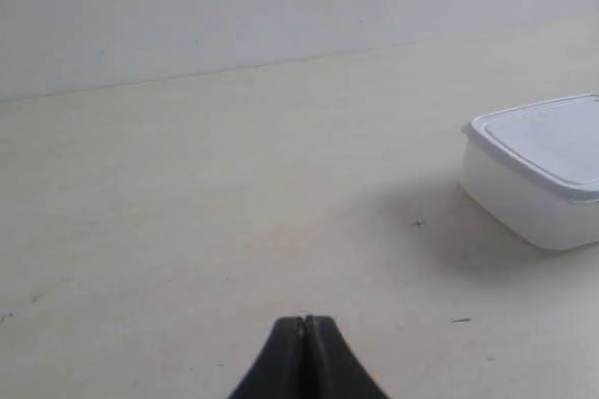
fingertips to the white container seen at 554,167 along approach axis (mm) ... 271
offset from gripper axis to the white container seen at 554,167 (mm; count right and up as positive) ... [192, -24]
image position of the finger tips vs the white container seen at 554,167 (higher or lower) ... lower
